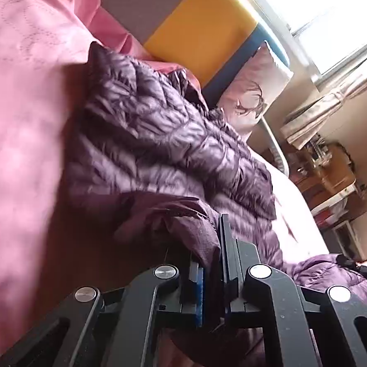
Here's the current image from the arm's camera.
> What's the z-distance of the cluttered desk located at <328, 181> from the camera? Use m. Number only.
2.15
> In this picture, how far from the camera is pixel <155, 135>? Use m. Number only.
0.32
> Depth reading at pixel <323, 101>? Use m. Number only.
1.75
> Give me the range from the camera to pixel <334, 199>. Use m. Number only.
2.37
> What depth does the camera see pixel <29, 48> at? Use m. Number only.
0.28
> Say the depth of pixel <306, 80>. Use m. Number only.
1.73
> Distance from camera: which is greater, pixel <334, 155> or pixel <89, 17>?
pixel <334, 155>
